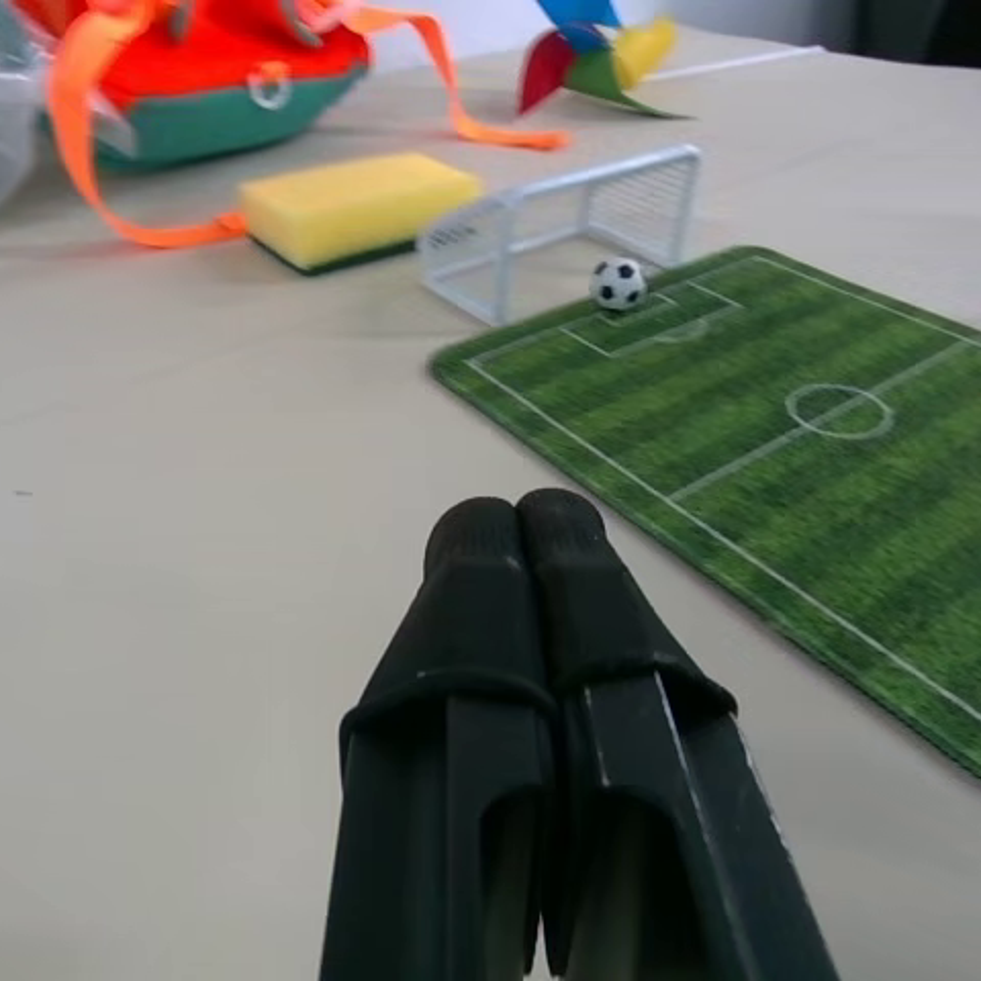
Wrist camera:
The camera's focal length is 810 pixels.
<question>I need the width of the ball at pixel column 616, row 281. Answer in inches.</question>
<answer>0.9 in</answer>
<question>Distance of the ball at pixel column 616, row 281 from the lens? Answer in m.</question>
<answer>0.332 m</answer>
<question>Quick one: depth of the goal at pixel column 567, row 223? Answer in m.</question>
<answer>0.401 m</answer>
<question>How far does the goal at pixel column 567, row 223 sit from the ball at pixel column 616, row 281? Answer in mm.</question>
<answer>84 mm</answer>
